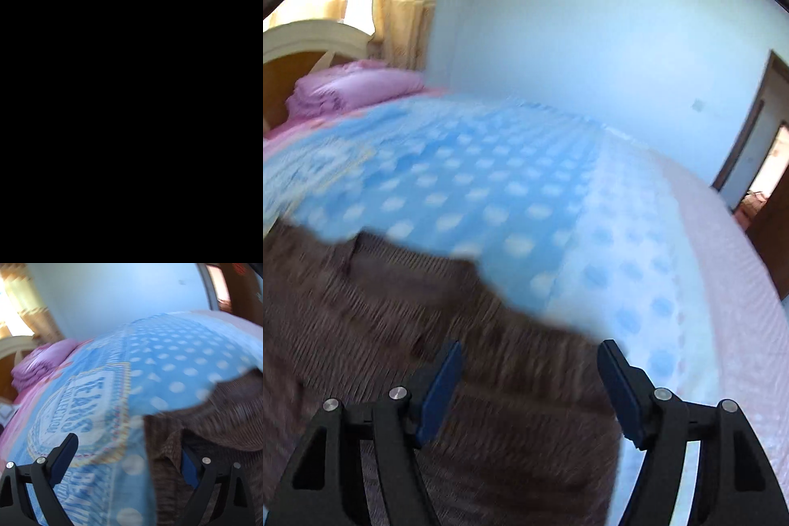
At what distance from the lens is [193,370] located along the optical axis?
25.4 centimetres

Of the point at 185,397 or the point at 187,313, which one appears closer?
the point at 185,397

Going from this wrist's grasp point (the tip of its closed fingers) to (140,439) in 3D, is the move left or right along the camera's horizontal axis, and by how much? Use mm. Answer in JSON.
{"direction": "right", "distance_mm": 23}

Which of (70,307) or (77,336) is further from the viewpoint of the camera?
(77,336)

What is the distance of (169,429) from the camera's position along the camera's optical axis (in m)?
0.152

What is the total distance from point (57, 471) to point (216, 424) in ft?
0.617

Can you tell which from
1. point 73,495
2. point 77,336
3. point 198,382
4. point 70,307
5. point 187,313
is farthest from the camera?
point 77,336

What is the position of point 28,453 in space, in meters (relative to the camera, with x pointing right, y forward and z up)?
(-0.250, 0.194, -0.142)

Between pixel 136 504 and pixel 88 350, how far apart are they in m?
0.724

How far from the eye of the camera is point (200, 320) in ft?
1.827

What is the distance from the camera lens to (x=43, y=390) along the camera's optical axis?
452 millimetres

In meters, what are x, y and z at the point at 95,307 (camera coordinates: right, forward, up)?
(-0.543, 1.585, 1.424)

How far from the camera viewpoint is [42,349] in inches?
33.46

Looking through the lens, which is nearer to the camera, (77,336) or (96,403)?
(96,403)

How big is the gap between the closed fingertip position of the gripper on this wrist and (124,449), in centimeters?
5.0

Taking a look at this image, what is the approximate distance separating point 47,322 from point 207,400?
1.726 m

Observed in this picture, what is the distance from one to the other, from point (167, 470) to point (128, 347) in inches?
17.56

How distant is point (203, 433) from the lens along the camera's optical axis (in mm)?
139

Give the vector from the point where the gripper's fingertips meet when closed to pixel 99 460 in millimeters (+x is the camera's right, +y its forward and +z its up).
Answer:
(-36, 29, -54)

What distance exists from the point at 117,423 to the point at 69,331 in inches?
86.01

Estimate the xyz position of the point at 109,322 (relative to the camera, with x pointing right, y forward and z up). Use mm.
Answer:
(-343, 1760, 1190)

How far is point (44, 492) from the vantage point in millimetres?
34

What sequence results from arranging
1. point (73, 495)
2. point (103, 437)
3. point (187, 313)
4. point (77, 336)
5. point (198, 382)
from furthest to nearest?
point (77, 336), point (187, 313), point (198, 382), point (103, 437), point (73, 495)

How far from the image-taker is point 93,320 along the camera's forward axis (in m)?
1.730

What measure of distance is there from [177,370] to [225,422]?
0.166m

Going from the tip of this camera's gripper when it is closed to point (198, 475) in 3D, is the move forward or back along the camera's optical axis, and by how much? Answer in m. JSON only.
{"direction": "back", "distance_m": 0.075}

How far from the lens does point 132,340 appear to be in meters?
0.516
